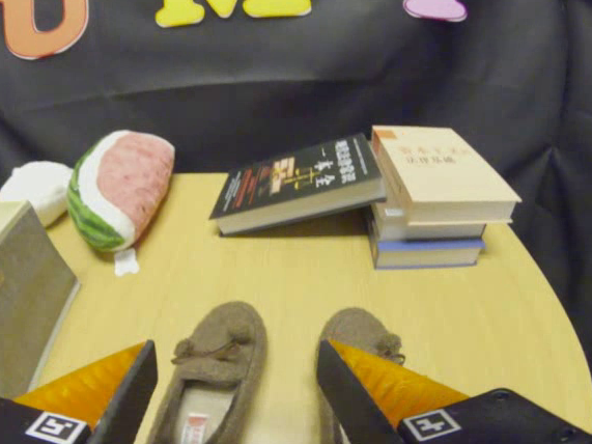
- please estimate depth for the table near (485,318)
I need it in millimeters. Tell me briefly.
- The camera sees the table near (485,318) at a depth of 345 mm.
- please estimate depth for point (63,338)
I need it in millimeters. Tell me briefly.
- The camera sees point (63,338) at a depth of 313 mm.
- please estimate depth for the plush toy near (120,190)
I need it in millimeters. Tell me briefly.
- The camera sees the plush toy near (120,190) at a depth of 446 mm.
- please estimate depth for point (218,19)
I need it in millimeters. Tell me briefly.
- The camera sees point (218,19) at a depth of 593 mm.
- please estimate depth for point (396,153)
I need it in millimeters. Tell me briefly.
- The camera sees point (396,153) at a depth of 485 mm.
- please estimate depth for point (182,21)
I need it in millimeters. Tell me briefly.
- The camera sees point (182,21) at a depth of 586 mm.
